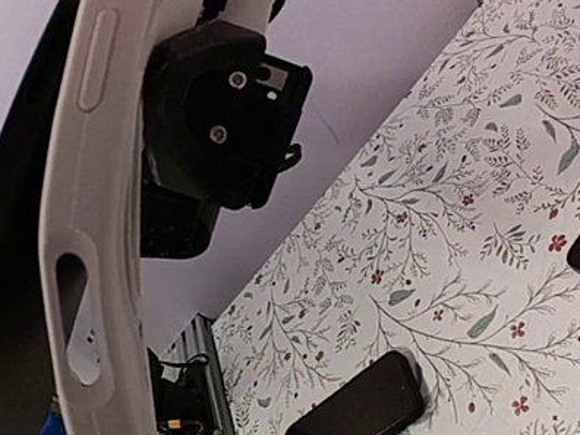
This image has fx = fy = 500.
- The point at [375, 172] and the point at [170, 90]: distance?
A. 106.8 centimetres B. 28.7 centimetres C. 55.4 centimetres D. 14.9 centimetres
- C.
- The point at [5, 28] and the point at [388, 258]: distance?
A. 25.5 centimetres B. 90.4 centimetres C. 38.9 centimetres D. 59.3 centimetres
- D.
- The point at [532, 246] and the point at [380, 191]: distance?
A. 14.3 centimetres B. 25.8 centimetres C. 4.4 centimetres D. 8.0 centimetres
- B.
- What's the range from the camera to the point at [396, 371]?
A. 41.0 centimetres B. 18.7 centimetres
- A.
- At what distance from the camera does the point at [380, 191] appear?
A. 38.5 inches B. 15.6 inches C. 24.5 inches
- C.
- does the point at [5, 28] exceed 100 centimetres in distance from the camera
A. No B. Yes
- A.
